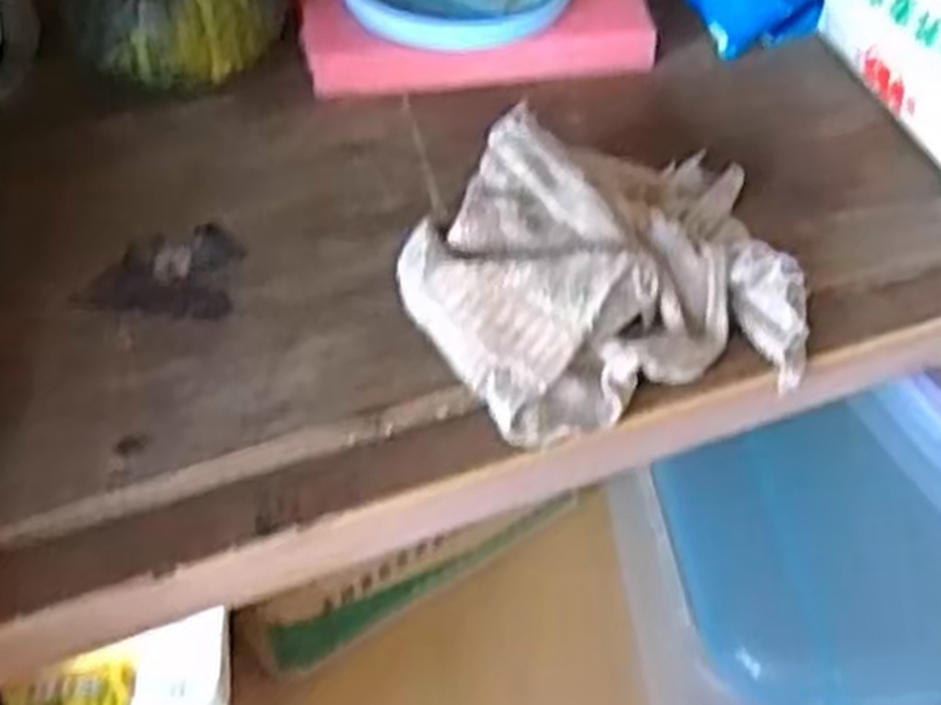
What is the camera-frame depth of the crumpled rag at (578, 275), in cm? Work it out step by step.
Edges: (395, 281), (806, 281)
Real span across the view ~ 16.9 cm
Span in pixels = 806 - 395 = 411 px
Focal length ~ 1160 px
Depth = focal length * real span / span in pixels = 1160 * 16.9 / 411 = 47.7 cm
